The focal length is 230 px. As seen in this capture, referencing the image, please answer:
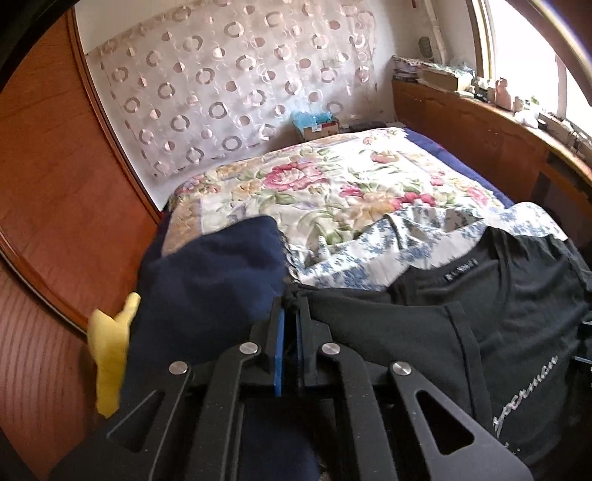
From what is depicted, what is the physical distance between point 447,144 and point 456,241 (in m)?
1.63

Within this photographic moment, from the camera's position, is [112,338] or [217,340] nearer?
[217,340]

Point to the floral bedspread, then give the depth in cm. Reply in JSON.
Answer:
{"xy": [333, 185], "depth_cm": 84.6}

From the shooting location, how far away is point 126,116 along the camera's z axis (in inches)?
48.20

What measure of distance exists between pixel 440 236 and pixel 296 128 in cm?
170.2

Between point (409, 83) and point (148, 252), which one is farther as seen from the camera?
point (409, 83)

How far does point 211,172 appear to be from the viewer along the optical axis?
1118mm

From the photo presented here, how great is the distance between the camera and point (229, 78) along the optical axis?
1291 mm

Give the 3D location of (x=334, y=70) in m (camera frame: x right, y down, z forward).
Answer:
(0.358, -1.428, 1.391)

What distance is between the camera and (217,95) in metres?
1.36

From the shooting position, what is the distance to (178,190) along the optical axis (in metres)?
1.06

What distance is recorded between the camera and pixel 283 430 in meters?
0.09

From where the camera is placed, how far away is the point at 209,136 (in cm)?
156.6

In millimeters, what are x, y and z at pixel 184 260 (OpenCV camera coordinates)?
(-104, 11, 209)

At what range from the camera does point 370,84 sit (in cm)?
150.1

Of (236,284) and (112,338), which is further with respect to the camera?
(112,338)

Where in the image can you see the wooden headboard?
(56, 185)

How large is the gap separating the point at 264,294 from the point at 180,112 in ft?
5.90

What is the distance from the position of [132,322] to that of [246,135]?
176.1cm
